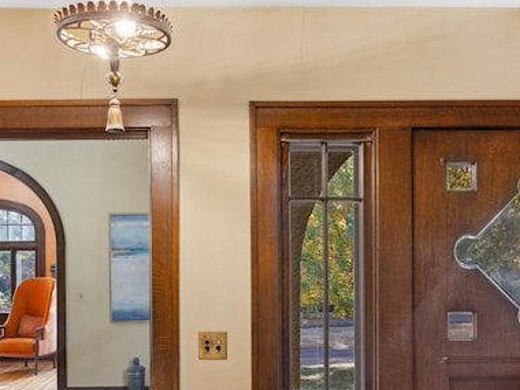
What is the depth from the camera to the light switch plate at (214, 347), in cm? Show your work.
Opposite edges: (198, 345), (227, 345)
True span across the view ≈ 11.9 cm
Apparent span = 227 - 198 = 29 px
Focal length ≈ 530 px
Distance from the camera = focal length × true span / apparent span = 530 × 11.9 / 29 = 217.5 cm
